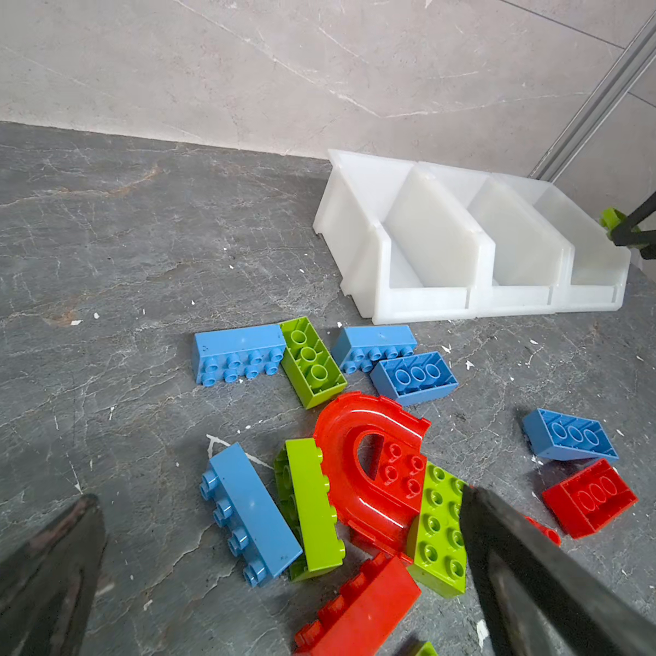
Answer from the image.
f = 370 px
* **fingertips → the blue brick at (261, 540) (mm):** 108
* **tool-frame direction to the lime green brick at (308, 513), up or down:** down
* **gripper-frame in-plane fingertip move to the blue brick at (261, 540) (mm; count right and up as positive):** (-12, -92)
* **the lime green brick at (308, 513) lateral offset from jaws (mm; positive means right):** 12
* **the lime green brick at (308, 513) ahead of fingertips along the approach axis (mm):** 71
